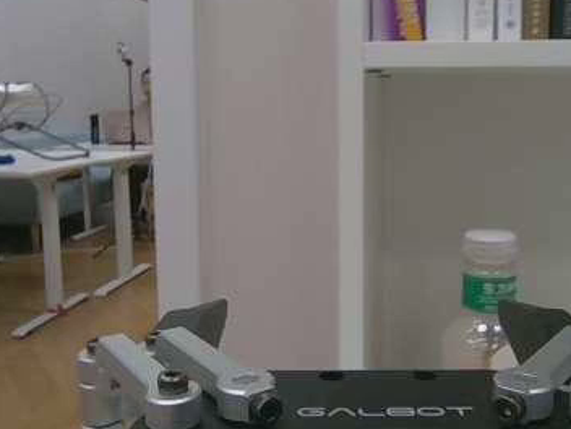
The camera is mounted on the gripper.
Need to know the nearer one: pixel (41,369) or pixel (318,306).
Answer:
Pixel (318,306).
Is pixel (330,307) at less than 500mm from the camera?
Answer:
No.
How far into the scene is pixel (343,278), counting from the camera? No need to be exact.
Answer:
About 471mm.
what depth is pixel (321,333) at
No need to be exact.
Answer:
About 739mm.
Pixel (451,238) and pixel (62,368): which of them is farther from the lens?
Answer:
Pixel (62,368).
